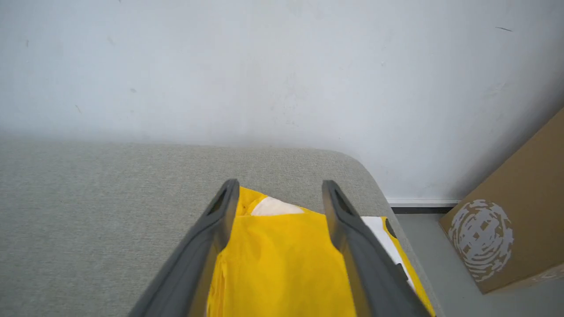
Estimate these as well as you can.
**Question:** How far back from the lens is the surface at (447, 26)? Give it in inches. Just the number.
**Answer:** 14.6

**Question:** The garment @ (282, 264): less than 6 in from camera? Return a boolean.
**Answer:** False

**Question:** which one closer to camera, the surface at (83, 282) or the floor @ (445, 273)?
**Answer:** surface at (83, 282)

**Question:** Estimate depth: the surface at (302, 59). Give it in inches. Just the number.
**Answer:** 15.5

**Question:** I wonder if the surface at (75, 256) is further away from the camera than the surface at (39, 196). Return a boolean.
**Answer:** False

